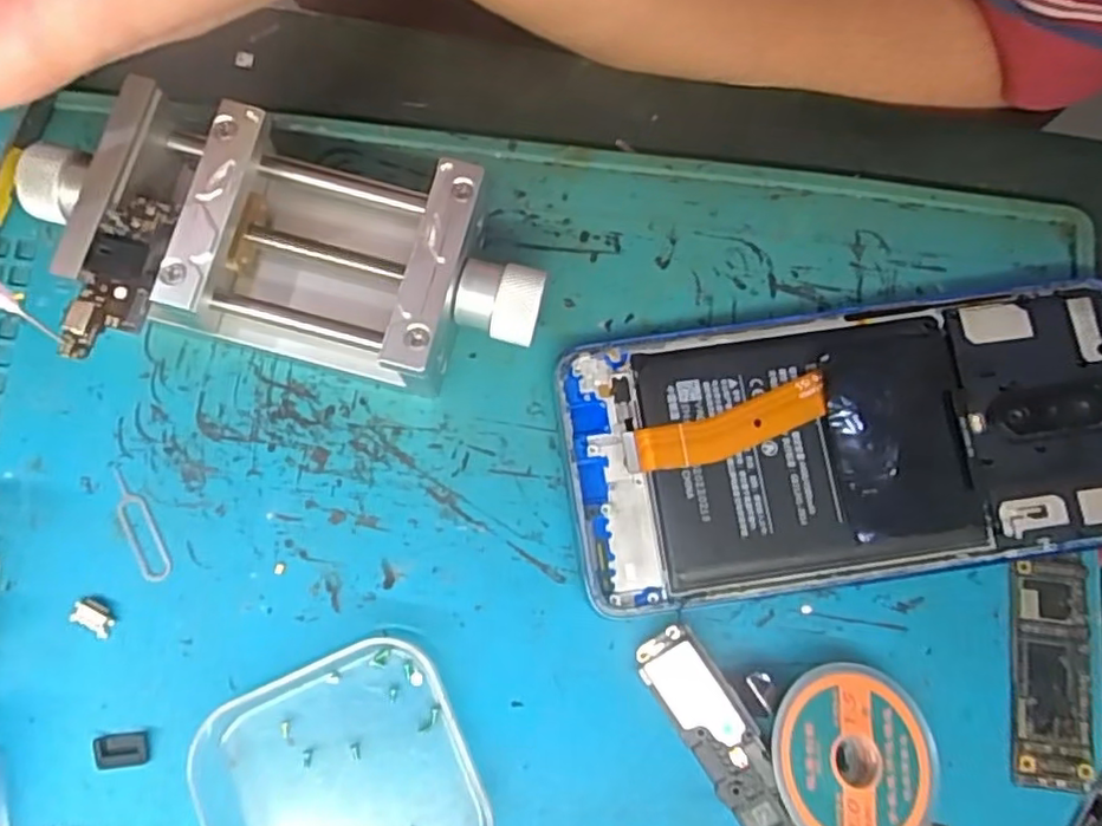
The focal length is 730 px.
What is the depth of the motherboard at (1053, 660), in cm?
19.3
